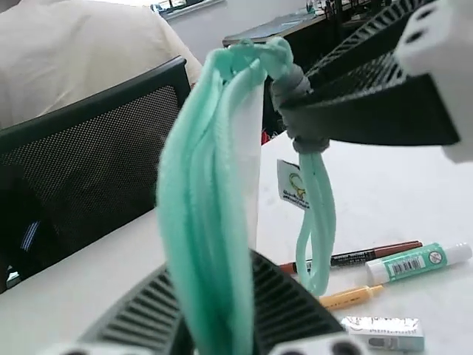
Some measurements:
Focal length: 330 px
the brown pen camera range: 0.30 m
the eraser camera range: 0.23 m
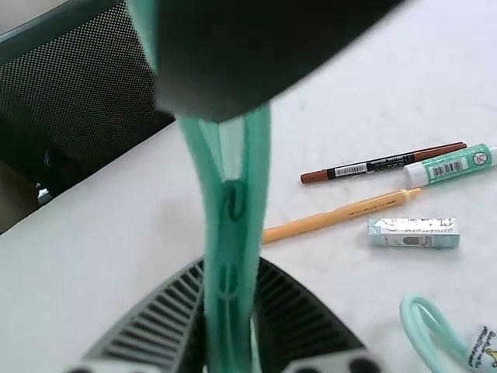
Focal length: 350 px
the eraser camera range: 0.25 m
the white-and-teal tube camera range: 0.27 m
